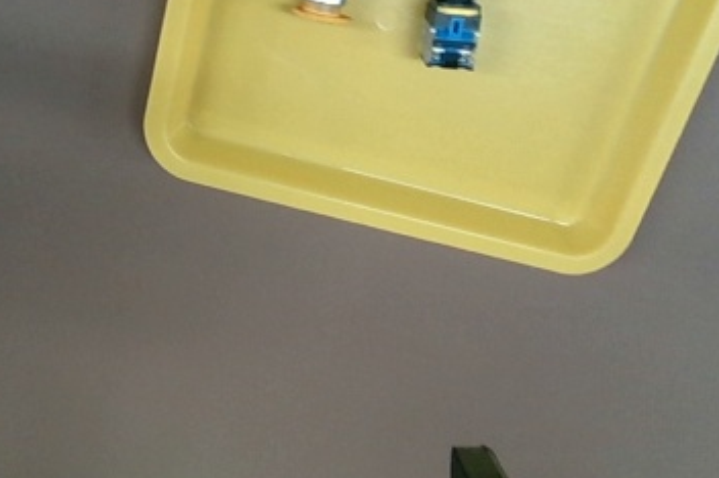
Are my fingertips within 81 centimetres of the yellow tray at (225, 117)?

yes

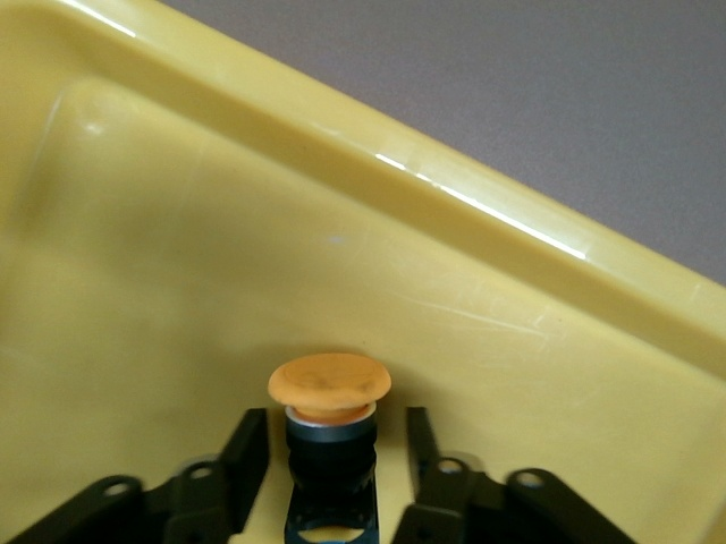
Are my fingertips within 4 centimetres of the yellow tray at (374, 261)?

no

